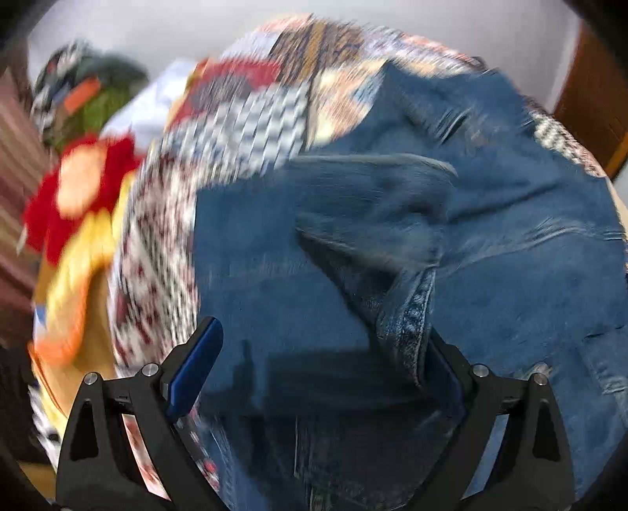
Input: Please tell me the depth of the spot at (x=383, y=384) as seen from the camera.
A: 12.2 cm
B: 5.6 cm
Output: A
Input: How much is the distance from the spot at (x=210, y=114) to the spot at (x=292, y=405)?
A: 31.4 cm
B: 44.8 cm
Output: A
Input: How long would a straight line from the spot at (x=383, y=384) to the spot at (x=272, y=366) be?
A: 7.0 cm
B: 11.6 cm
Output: A
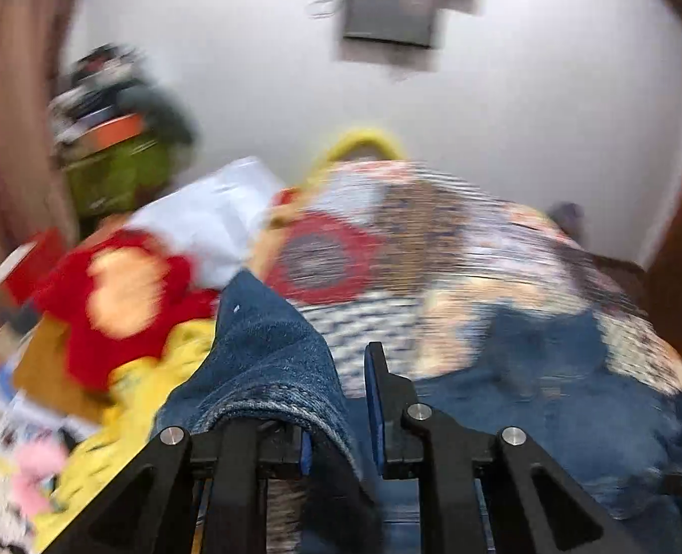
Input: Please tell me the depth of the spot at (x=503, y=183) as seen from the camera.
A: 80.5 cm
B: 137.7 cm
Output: B
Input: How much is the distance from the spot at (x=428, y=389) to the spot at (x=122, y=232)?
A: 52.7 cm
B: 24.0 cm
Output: A
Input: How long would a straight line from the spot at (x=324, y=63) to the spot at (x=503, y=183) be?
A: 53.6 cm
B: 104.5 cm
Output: B
